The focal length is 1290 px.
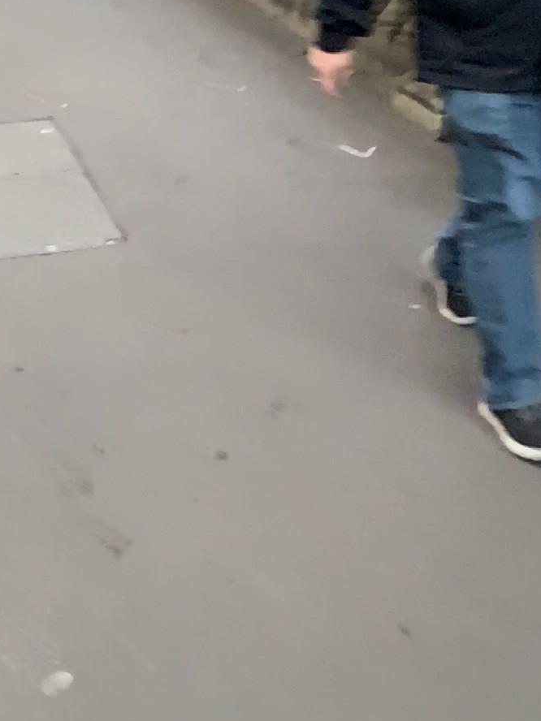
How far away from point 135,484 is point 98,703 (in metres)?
0.60

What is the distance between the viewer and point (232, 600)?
227 centimetres

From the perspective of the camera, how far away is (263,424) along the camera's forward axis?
279 centimetres

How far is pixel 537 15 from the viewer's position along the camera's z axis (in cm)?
252

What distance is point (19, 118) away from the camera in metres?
4.80

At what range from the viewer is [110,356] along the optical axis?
307 cm

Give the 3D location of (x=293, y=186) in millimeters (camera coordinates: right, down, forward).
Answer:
(74, -563, 4151)

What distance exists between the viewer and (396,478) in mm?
2601

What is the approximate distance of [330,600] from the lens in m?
2.27

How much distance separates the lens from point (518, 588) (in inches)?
90.2

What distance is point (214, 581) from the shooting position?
2.31 meters

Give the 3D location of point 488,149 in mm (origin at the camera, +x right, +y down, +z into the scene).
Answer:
(455, -437, 2642)

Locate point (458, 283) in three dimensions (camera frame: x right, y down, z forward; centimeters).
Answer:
(42, -17, 290)
